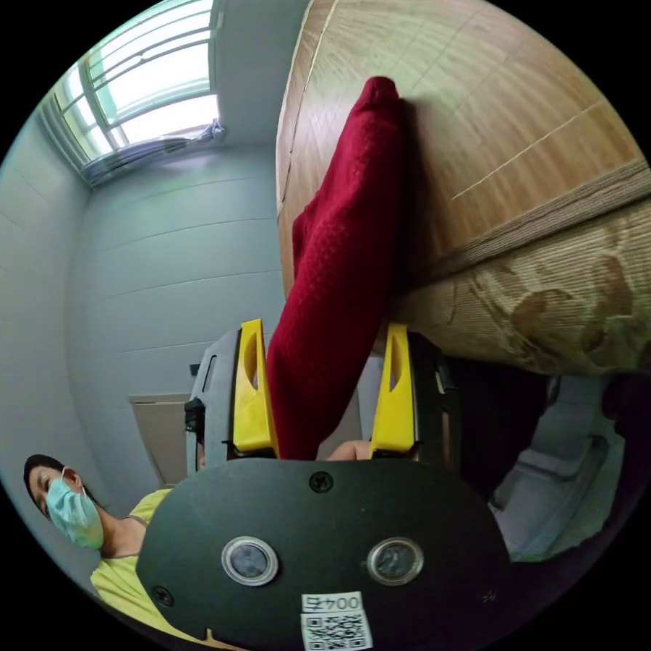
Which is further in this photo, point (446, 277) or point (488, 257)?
point (446, 277)

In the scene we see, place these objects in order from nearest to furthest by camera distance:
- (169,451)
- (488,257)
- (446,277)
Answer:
(488,257), (446,277), (169,451)

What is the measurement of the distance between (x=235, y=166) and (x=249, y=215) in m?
0.805

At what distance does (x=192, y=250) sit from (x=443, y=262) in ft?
7.511

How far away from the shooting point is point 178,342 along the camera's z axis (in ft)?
5.473

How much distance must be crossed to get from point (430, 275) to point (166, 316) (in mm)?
2246

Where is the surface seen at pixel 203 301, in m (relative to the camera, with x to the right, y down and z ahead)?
(-1.198, -0.237, 1.762)

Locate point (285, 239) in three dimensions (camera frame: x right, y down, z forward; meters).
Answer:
(-0.244, -0.527, 1.149)

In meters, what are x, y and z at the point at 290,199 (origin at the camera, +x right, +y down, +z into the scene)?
(-0.178, -0.641, 0.902)

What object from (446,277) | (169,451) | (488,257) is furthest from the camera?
(169,451)

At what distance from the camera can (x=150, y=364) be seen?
1.565 metres

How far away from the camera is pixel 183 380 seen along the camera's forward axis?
165.8 centimetres

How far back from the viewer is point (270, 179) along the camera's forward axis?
197.1cm

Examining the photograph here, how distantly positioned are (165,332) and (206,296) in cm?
56.8

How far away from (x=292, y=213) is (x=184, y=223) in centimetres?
170.4

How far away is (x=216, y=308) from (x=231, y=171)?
1686mm

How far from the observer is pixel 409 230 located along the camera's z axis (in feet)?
0.583

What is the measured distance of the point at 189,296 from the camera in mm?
1723

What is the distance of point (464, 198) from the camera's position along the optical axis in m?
0.112

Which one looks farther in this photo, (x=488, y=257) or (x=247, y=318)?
(x=247, y=318)

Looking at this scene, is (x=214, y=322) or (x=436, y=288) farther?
(x=214, y=322)

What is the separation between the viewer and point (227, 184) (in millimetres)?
1847

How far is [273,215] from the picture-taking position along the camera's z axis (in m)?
1.971
